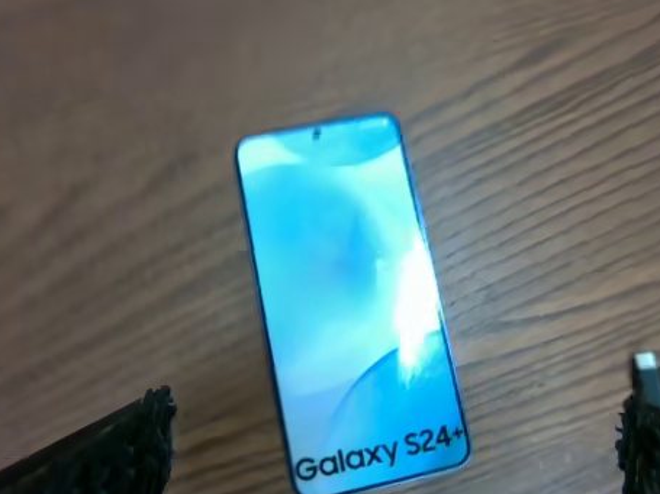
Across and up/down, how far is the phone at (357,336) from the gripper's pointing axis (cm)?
In the gripper's own frame, pointing the fingers straight at the phone at (357,336) calls for a shift of 1.8 cm left and 4.6 cm down.

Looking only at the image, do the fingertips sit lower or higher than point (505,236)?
In the image, the fingertips appear lower than point (505,236).

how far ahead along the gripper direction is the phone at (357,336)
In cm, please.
The forward offset of the phone at (357,336) from the gripper's fingertips along the gripper's pointing direction is 9.4 cm.

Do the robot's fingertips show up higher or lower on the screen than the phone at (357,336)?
In the shot, the robot's fingertips appear lower than the phone at (357,336).

